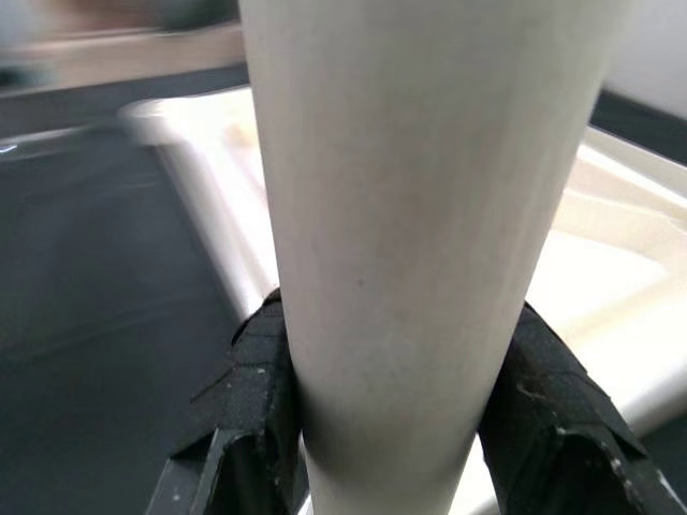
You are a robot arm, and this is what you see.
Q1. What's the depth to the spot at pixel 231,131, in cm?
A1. 36.9

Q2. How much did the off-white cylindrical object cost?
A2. I can't tell its price from a photo.

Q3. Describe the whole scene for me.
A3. A smooth off-white cylindrical object sits between two black gripper fingers and fills the middle of the view. Behind it are a dark surface on the left and a bright, overexposed white and cream area, both blurry.

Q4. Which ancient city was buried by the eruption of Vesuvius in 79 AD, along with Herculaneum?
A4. Pompeii.

